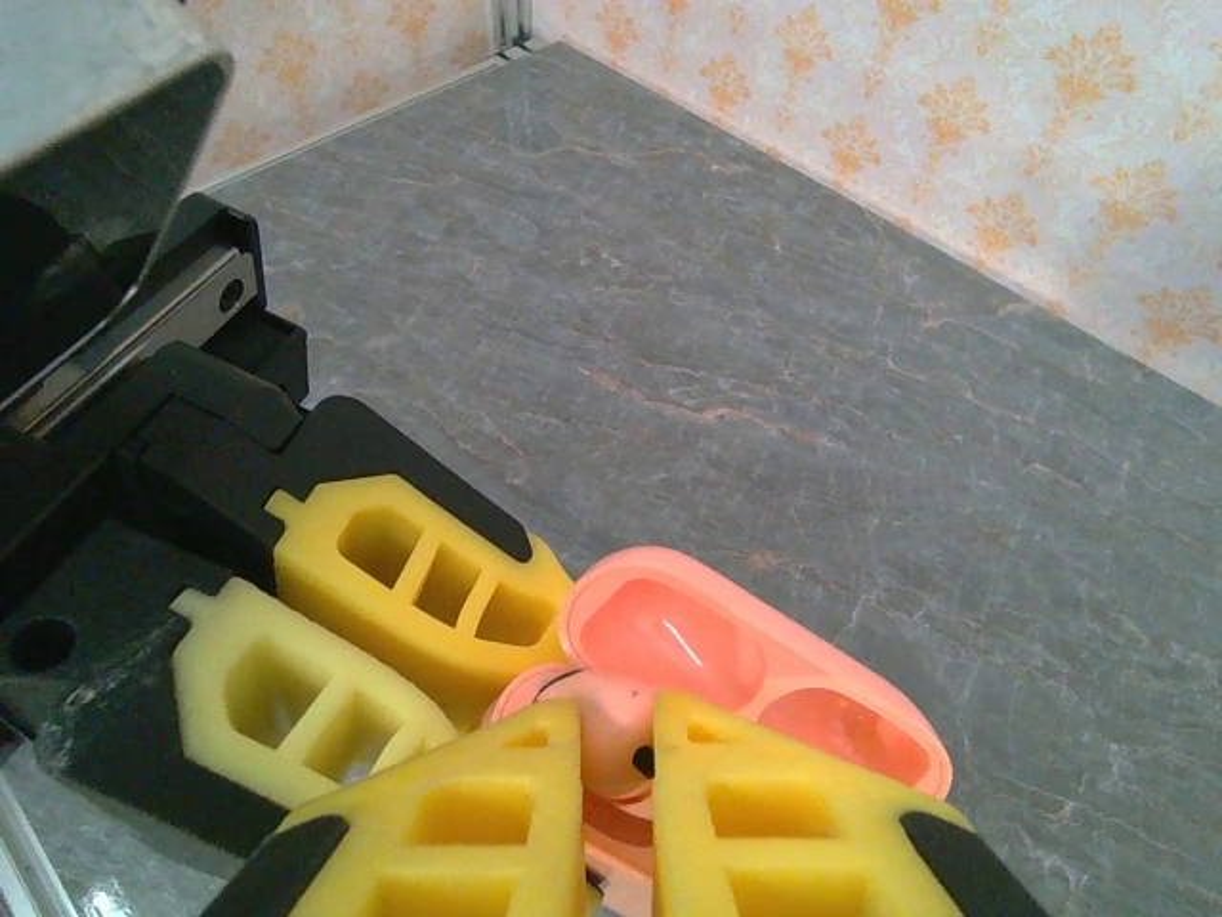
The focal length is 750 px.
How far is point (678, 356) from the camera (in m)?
0.54
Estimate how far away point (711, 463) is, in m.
0.48
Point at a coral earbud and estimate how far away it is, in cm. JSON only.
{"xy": [617, 707], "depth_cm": 9.5}
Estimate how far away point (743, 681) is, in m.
0.10
